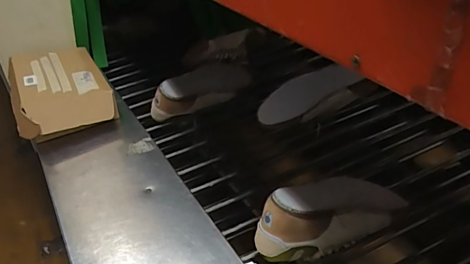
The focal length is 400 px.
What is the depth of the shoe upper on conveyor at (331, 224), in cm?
62.1
